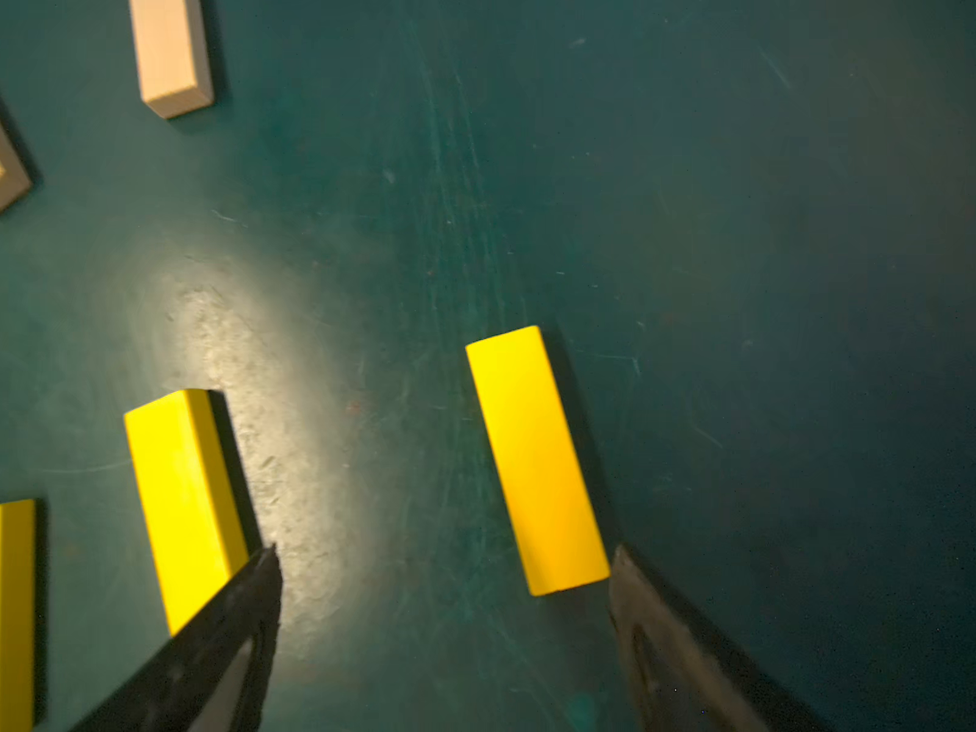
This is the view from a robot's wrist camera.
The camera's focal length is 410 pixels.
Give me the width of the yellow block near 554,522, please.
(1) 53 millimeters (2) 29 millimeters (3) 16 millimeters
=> 2
